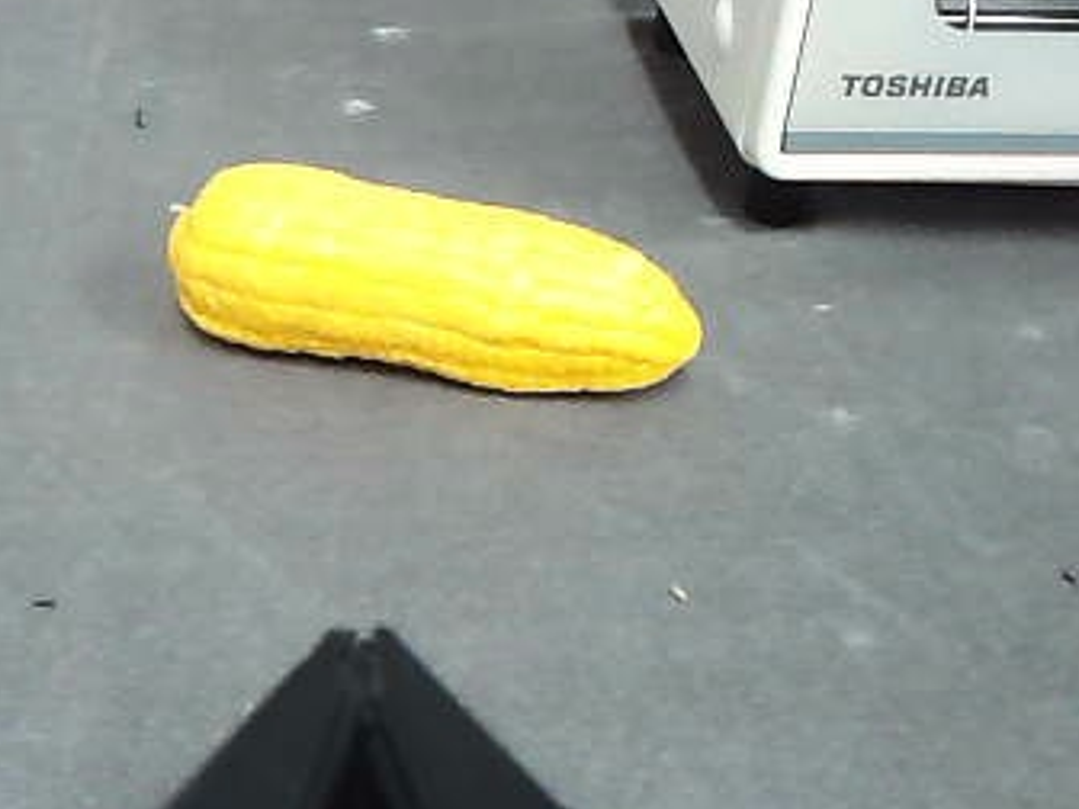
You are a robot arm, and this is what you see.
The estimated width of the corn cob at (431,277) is 42 millimeters.
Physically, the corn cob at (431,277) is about 137 millimeters in length.
